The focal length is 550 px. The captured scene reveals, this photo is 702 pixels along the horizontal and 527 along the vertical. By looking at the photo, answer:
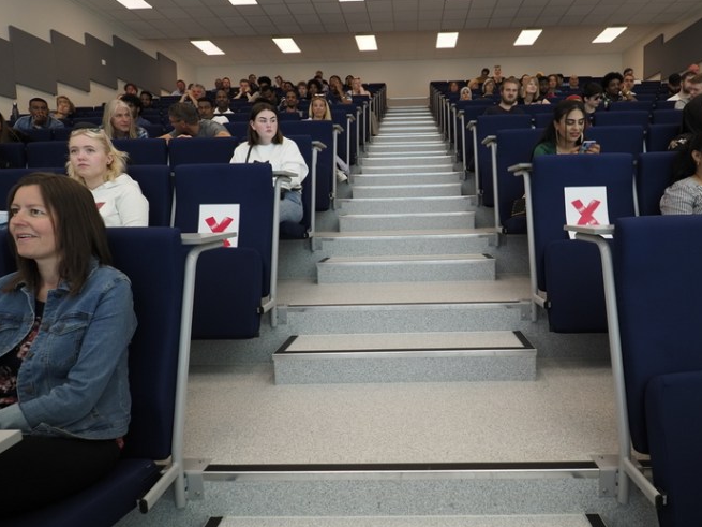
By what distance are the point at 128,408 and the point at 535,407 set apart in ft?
3.75

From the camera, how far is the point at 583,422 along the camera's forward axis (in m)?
1.55

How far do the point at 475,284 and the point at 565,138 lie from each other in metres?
0.87

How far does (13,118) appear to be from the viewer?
6.54 metres

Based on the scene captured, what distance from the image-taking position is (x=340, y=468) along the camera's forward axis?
1420 millimetres

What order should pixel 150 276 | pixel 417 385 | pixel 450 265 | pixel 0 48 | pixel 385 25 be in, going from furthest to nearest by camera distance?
1. pixel 385 25
2. pixel 0 48
3. pixel 450 265
4. pixel 417 385
5. pixel 150 276

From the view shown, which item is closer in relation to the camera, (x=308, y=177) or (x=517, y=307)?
(x=517, y=307)

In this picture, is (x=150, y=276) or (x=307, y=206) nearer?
(x=150, y=276)

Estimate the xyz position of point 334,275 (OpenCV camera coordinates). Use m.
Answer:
(-0.07, 0.06, 2.75)

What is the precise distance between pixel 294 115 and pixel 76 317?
13.5 ft

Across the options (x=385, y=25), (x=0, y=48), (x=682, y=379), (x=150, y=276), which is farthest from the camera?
(x=385, y=25)

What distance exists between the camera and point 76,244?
1241 mm

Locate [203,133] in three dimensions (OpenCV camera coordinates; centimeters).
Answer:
(-96, -86, 375)

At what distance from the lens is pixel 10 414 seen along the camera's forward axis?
116 centimetres

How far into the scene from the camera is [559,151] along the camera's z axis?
2.66 m

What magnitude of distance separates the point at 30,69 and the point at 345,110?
537cm

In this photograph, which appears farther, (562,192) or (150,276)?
(562,192)

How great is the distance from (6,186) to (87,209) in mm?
1448

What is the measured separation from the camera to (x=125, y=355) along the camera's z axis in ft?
4.12

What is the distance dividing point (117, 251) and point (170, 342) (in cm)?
25

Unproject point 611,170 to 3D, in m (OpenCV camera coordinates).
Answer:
(1.06, -0.38, 2.12)

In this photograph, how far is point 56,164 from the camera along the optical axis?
310 centimetres

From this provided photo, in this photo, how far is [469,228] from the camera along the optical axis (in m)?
3.32
